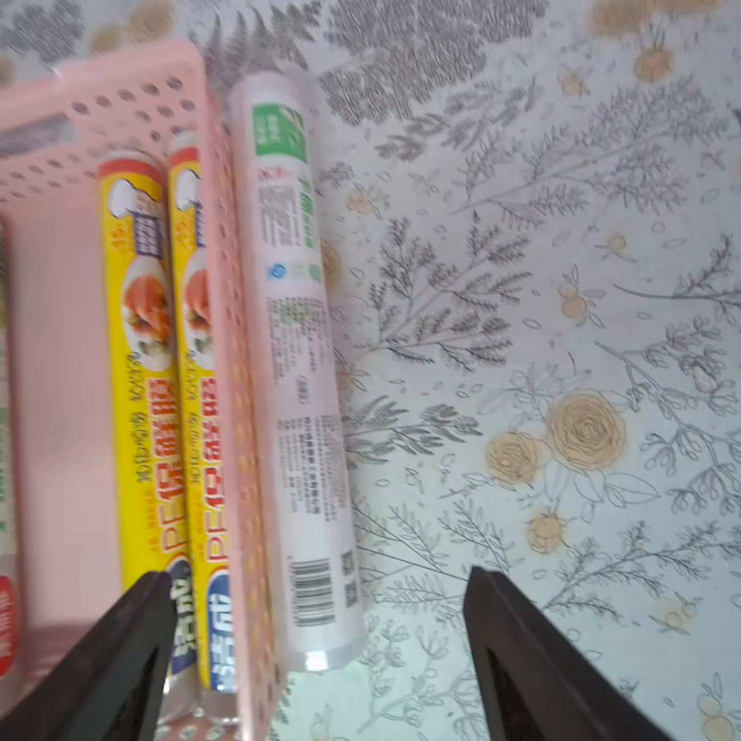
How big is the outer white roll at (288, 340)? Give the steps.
Real size ≈ 30.4 cm
Edge pixels: (260, 73), (324, 669)
Size in the image = √((324 - 260)² + (669 - 73)²) = 599 px
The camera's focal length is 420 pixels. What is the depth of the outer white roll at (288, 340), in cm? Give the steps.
Distance from the camera = focal length × real size / size in the image = 420 × 30.4 / 599 = 21.3 cm
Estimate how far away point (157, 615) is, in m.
0.084
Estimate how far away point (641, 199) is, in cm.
24.2
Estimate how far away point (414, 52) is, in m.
0.283
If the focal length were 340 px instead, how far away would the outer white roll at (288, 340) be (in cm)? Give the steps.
Distance from the camera = focal length × real size / size in the image = 340 × 30.4 / 599 = 17.3 cm
